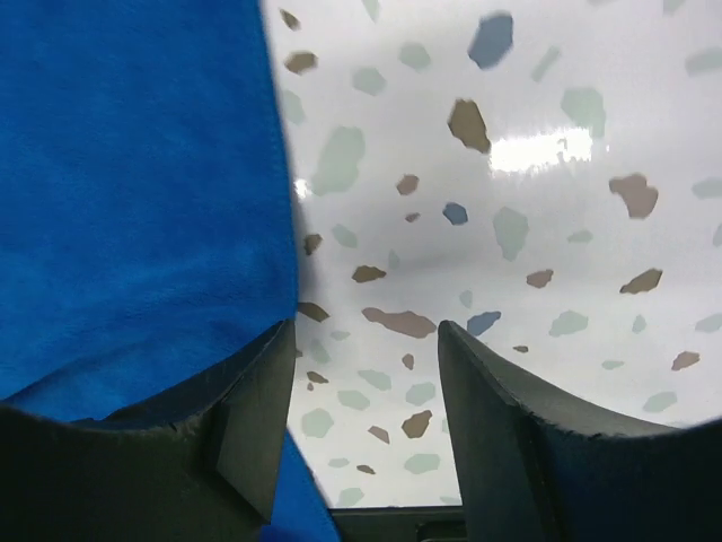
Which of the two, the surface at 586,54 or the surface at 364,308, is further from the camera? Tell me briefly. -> That's the surface at 364,308.
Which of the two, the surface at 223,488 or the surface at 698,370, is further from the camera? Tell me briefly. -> That's the surface at 698,370.
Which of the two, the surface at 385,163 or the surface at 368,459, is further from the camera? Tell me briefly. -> That's the surface at 368,459.
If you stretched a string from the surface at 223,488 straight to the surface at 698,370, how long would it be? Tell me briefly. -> Straight line: 196 millimetres.
